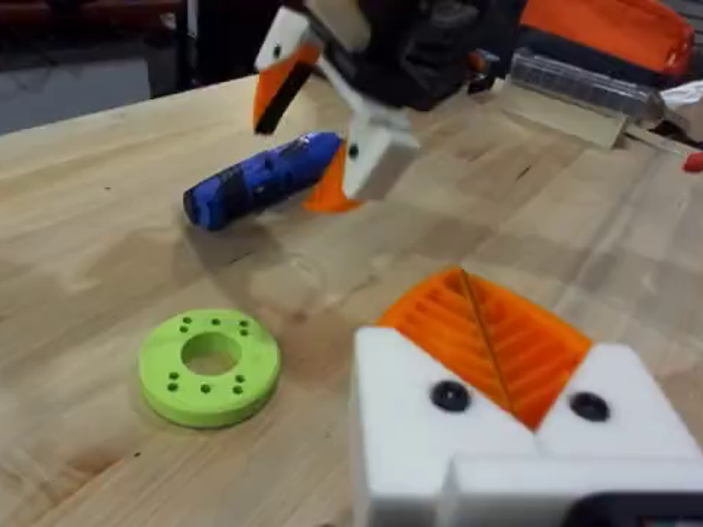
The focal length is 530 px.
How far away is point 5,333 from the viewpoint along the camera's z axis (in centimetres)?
34.8

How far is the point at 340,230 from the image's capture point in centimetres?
51.2

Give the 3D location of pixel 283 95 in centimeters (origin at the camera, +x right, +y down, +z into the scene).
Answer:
(-5.5, -13.4, 42.7)

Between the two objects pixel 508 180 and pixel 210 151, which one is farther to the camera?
pixel 508 180

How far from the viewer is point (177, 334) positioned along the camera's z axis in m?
0.348

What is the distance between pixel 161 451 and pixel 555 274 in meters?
0.381

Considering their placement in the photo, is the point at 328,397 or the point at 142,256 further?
the point at 142,256

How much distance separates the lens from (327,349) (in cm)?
38.6

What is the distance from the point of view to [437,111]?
80.8cm

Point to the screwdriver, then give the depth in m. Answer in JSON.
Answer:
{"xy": [262, 179], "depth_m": 0.505}

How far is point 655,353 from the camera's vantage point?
0.443 m

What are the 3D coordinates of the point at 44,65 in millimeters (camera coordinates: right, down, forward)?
(-802, -518, 1369)

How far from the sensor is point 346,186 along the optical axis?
38.6cm

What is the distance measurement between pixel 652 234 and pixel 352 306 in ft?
1.261

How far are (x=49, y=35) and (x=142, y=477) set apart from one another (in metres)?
1.424

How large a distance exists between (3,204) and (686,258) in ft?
2.204

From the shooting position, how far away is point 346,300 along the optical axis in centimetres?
43.1

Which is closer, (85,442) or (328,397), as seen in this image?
(85,442)
